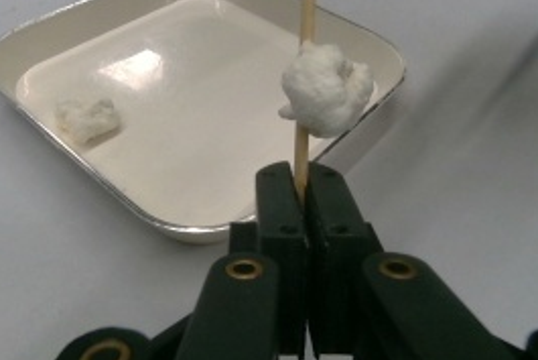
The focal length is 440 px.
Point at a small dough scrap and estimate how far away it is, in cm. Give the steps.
Location: (86, 118)
Edges: (58, 122), (118, 119)
Size in pixels = √((118 − 58)² + (122 − 119)²) = 60 px
Actual size ≈ 2.4 cm
Distance from the camera = focal length × actual size / size in pixels = 440 × 2.4 / 60 = 17.6 cm
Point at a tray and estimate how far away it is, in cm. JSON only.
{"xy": [175, 45], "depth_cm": 23.1}
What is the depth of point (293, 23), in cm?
24.2
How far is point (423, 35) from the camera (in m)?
0.259
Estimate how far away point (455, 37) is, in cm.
26.0
